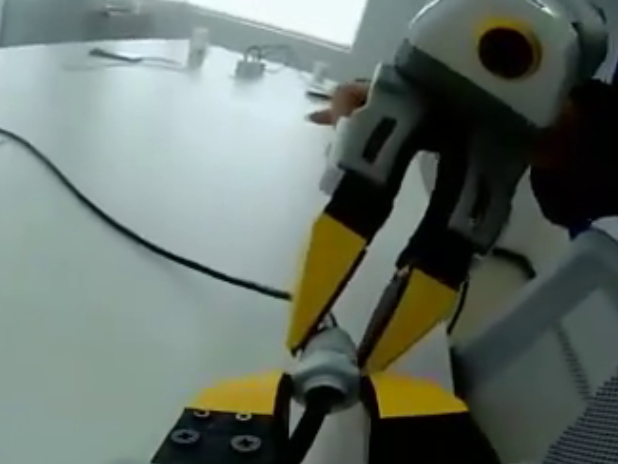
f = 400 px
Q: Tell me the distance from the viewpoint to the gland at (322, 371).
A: approx. 119mm
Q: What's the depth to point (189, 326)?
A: approx. 278mm
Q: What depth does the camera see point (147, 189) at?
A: approx. 429mm
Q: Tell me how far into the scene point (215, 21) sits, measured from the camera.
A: approx. 2224mm
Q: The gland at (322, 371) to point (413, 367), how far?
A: approx. 212mm
